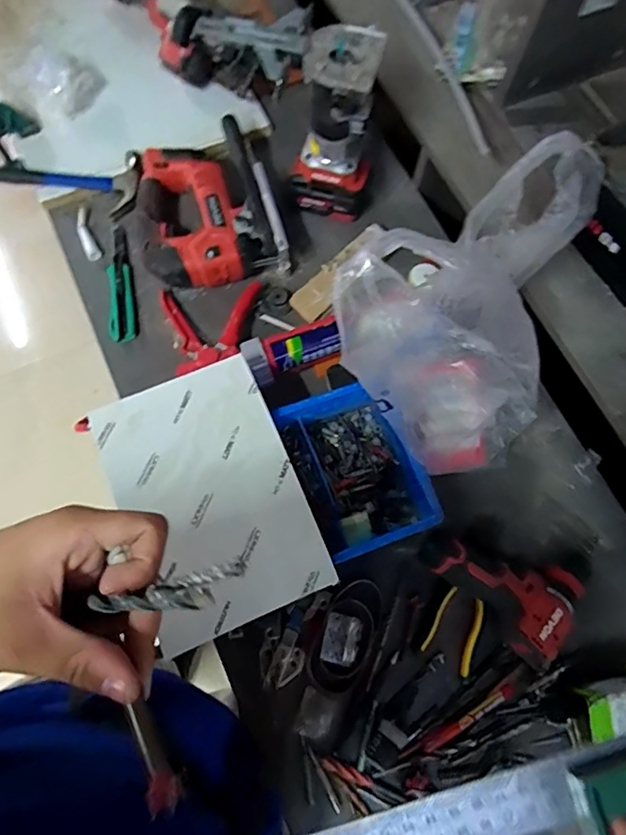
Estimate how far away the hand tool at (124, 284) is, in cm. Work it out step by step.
Opposite edges: (120, 225), (123, 342)
True size across the line of sight ~ 17.9 cm
Size in the image = sqrt((123 - 120)**2 + (342 - 225)**2) = 117 px
Focal length ~ 530 px
Depth = focal length * true size / size in the image = 530 * 17.9 / 117 = 81.1 cm
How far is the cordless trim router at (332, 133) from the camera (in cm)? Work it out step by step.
Opposite edges: (348, 24), (323, 216)
True size across the line of sight ~ 27.3 cm
Size in the image = sqrt((348 - 323)**2 + (216 - 24)**2) = 194 px
Depth = focal length * true size / size in the image = 530 * 27.3 / 194 = 74.6 cm
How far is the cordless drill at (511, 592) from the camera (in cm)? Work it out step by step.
Opposite edges: (432, 533), (562, 649)
True size across the line of sight ~ 21.9 cm
Size in the image = sqrt((562 - 432)**2 + (649 - 533)**2) = 174 px
Depth = focal length * true size / size in the image = 530 * 21.9 / 174 = 66.7 cm
